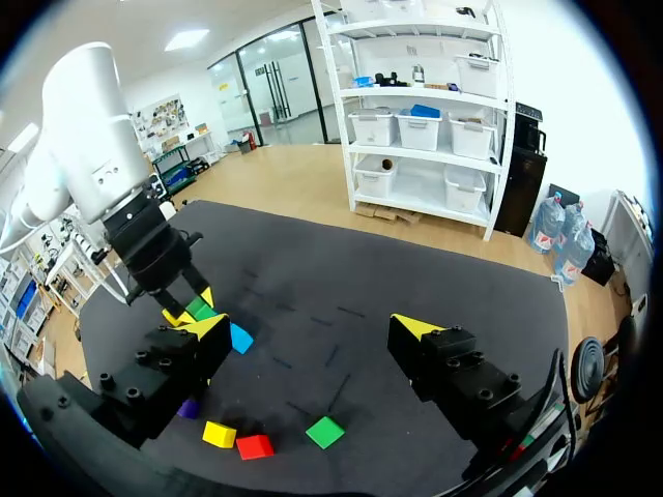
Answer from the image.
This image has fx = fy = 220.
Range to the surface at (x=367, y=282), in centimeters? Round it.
35 cm.
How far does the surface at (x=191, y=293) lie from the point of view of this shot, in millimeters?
401 mm.
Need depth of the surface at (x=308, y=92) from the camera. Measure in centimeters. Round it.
289 cm.
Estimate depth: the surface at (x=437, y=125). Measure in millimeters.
1028 mm.
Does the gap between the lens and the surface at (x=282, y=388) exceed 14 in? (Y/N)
N.
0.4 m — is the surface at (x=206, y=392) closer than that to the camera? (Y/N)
Y.
